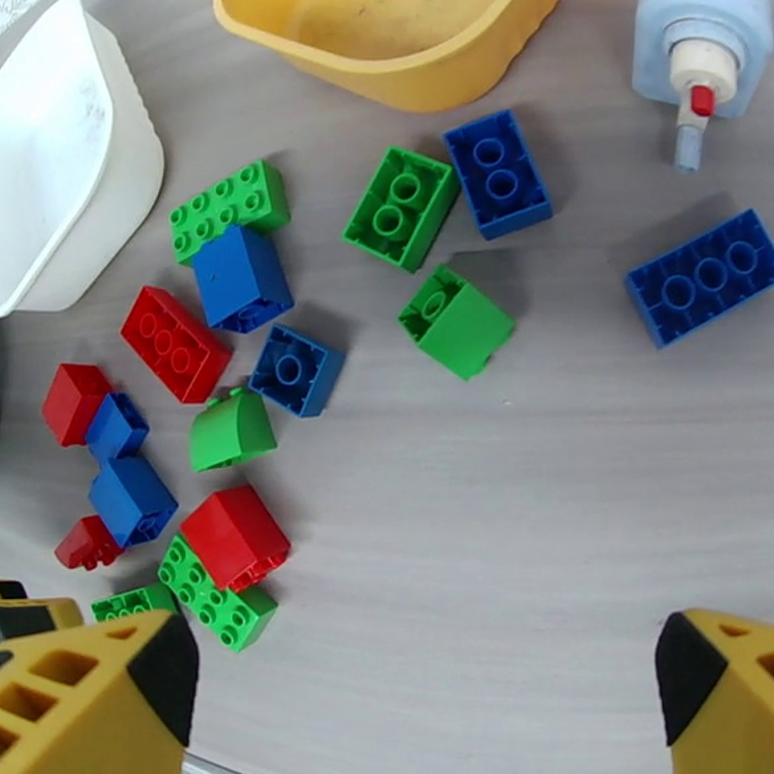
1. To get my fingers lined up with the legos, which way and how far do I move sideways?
133 millimetres left
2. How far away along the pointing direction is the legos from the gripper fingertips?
Around 181 millimetres
